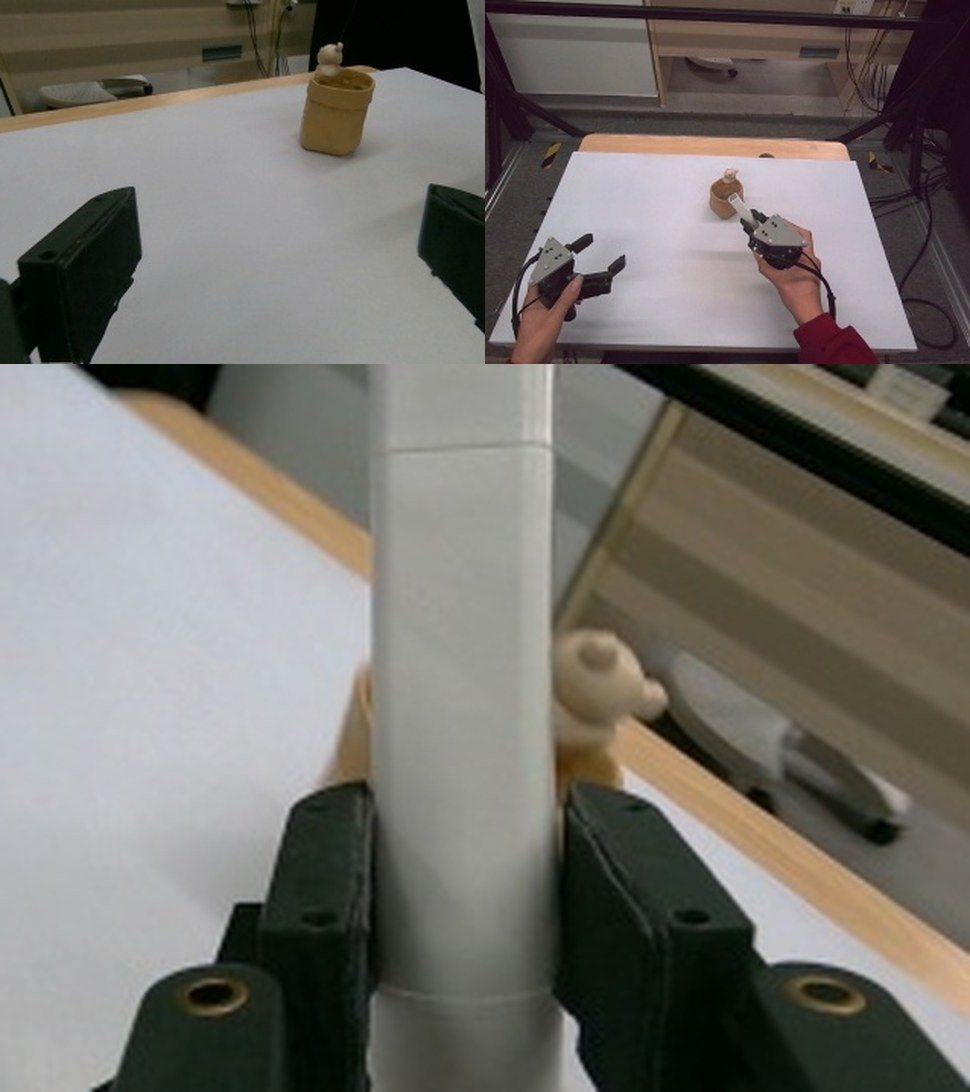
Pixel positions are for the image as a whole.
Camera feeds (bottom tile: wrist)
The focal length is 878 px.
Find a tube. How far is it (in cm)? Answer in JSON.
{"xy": [460, 719], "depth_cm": 8.3}
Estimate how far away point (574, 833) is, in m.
0.093
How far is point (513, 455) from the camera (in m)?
0.086
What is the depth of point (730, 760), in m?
1.674
